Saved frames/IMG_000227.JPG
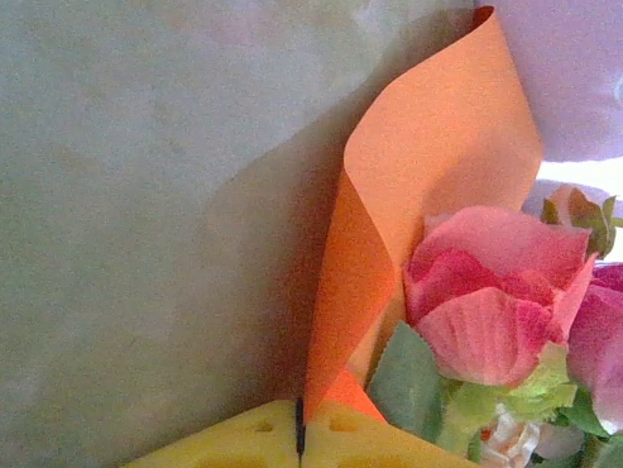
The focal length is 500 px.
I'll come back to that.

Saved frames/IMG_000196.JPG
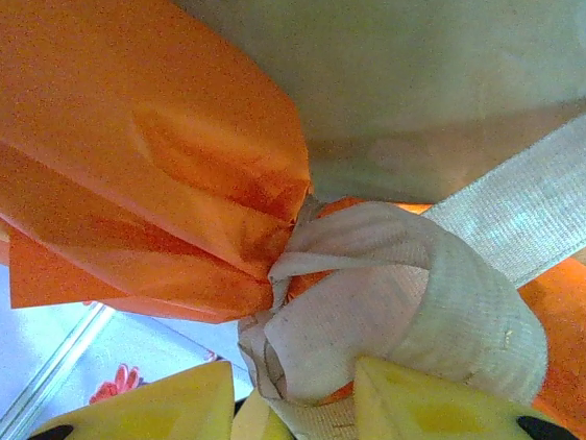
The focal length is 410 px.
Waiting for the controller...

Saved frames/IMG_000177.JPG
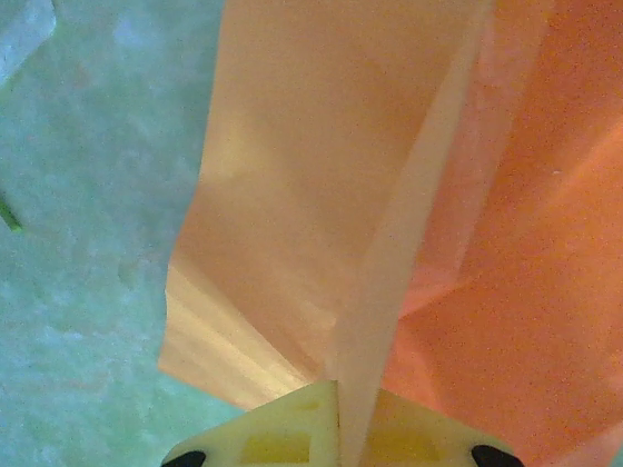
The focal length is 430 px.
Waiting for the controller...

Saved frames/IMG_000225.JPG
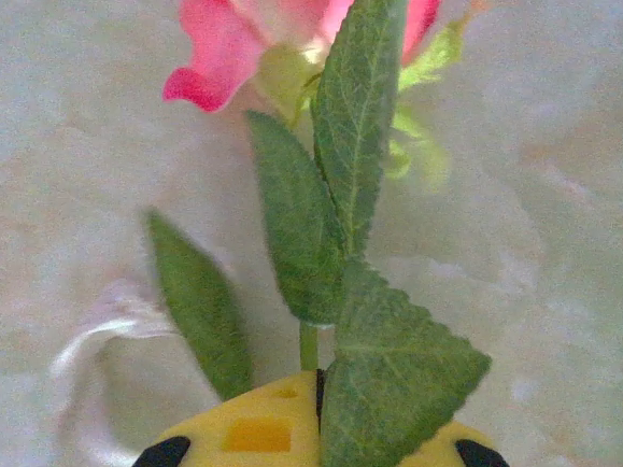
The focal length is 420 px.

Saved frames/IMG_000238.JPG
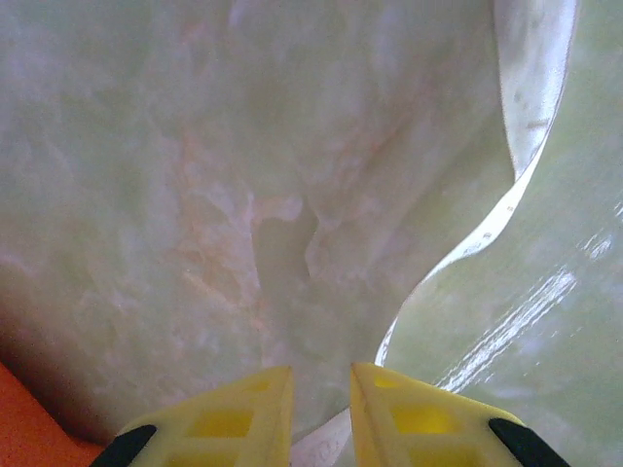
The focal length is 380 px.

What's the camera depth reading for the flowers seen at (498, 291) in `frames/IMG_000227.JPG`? ~12.9cm.
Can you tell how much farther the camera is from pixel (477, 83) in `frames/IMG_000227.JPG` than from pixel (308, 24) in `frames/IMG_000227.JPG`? ~7.2cm.
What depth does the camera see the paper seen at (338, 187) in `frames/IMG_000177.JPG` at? ~24.9cm.
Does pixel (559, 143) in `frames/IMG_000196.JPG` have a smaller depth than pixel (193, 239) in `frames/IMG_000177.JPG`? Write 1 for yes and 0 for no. 1
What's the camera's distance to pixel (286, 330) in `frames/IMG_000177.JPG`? ~28.0cm.
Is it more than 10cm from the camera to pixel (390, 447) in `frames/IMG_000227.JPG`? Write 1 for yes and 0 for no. 0
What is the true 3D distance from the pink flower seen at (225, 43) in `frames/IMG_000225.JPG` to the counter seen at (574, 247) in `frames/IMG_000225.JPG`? ~11.2cm.
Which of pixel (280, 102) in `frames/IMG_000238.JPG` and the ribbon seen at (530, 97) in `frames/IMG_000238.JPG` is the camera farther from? Pixel (280, 102) in `frames/IMG_000238.JPG`.
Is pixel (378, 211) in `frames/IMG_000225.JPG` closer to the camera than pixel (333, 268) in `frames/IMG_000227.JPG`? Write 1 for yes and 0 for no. 0
